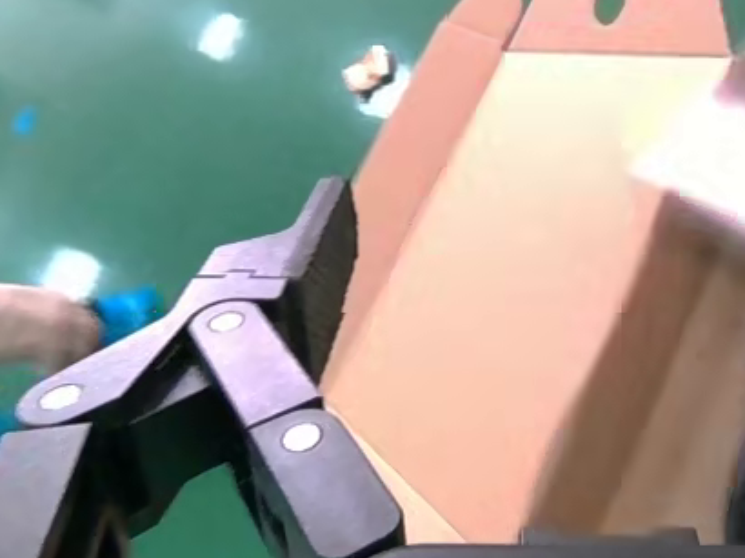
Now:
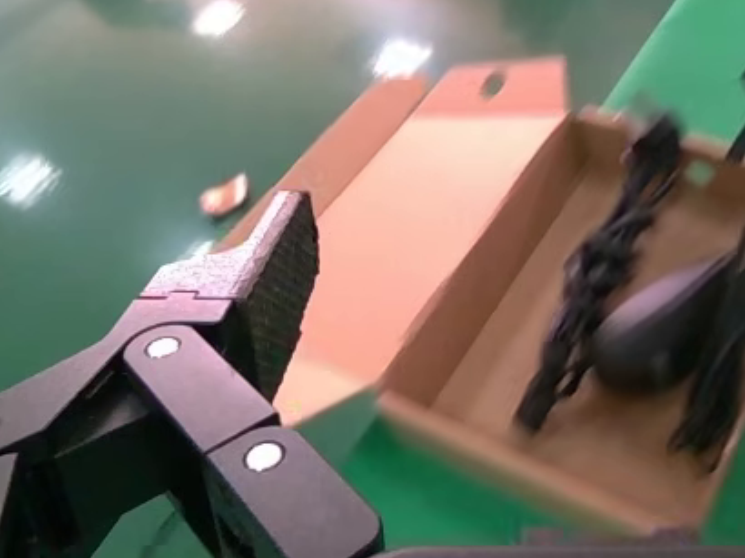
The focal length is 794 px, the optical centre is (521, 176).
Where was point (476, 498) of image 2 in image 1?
out of view
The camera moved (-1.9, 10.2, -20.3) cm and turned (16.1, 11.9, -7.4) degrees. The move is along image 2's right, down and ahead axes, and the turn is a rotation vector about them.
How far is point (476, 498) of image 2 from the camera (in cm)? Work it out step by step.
Match in image 1: out of view, so can't triangulate
Depth by eye ≈ 43.7 cm
